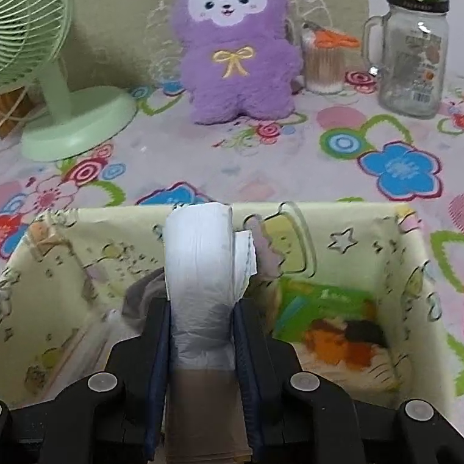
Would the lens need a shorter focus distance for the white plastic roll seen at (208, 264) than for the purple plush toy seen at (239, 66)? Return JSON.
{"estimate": "yes"}
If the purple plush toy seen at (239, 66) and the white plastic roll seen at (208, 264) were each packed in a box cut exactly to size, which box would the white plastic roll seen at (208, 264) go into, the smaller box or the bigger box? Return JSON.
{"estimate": "the smaller box"}
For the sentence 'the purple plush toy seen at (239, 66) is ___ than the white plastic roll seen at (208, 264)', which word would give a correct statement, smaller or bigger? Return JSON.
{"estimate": "bigger"}
